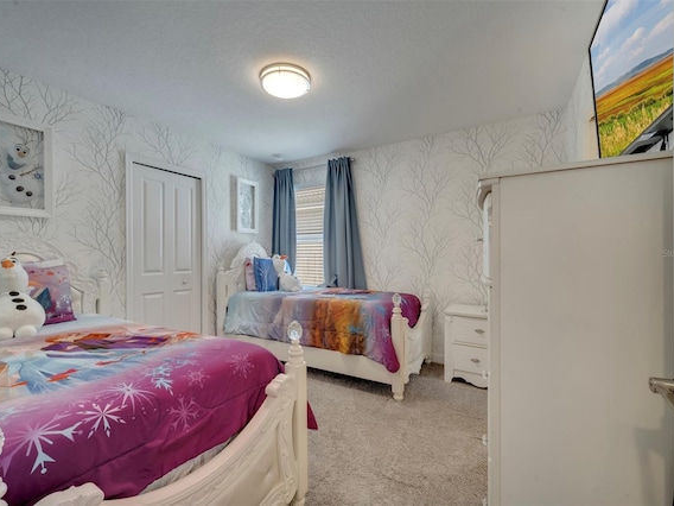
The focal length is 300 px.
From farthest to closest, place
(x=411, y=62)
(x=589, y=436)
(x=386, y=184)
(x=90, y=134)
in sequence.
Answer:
(x=386, y=184) > (x=90, y=134) > (x=411, y=62) > (x=589, y=436)

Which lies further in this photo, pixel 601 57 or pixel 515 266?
pixel 601 57

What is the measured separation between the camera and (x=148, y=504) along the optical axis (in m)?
0.75

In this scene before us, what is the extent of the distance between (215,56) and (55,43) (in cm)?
94

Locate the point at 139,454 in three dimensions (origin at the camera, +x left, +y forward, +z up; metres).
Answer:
(0.55, 0.82, -0.56)

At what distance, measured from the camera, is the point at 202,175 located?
3.30m

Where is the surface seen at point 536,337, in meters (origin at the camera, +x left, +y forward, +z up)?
(-0.62, 0.96, -0.26)

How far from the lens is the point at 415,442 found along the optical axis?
1875 millimetres

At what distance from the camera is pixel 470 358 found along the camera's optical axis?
8.91ft

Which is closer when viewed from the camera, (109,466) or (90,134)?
(109,466)

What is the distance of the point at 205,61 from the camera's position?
1.98 meters

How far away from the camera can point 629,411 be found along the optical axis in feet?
2.81

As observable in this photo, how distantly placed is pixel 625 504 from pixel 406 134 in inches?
123

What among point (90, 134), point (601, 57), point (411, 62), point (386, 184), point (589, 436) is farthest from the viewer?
point (386, 184)

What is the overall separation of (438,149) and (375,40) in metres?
1.72

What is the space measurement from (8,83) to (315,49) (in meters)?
2.15

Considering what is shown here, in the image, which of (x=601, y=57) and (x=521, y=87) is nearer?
(x=601, y=57)

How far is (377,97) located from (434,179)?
3.97ft

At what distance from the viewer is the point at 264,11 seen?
5.23 feet

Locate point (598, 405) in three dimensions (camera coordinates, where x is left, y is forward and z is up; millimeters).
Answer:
(-740, 885, -433)

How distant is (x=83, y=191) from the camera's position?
7.82ft

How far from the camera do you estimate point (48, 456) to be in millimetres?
656

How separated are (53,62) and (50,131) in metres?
0.50
